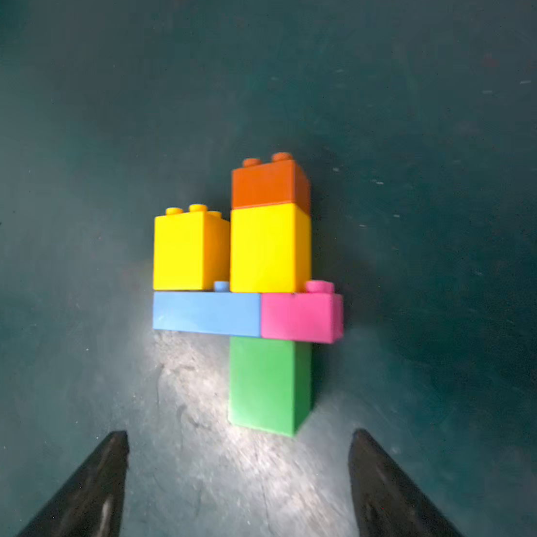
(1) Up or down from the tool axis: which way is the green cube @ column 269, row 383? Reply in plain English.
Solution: In gripper coordinates, the vertical direction toward the green cube @ column 269, row 383 is down.
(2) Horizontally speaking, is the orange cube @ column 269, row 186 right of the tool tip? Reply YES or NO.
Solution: YES
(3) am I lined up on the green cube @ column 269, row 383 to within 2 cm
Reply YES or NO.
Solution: NO
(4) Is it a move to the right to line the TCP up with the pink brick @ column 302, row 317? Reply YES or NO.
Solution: YES
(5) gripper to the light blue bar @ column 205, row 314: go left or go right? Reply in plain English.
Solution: In the photo, the light blue bar @ column 205, row 314 is found to the left of the gripper.
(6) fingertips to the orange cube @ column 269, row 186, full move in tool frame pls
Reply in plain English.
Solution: The hand-frame displacement from the fingertips to the orange cube @ column 269, row 186 is 1.9 cm right, 5.1 cm up and 9.2 cm forward.
